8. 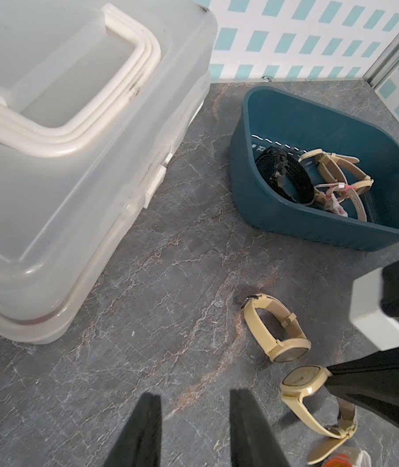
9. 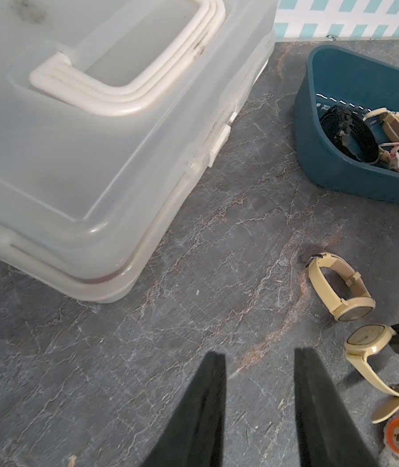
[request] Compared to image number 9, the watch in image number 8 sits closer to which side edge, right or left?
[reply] left
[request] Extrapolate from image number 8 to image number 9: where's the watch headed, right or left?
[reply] right
